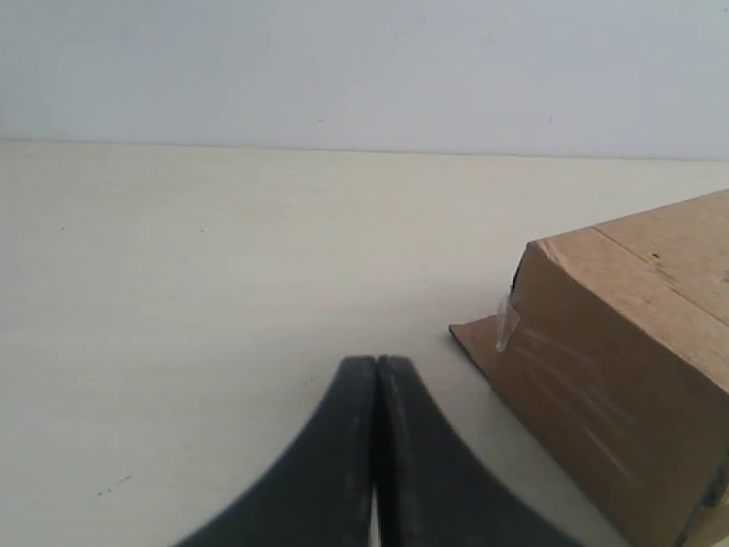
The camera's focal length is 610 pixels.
box pixel: column 639, row 364
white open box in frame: nope
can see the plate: nope
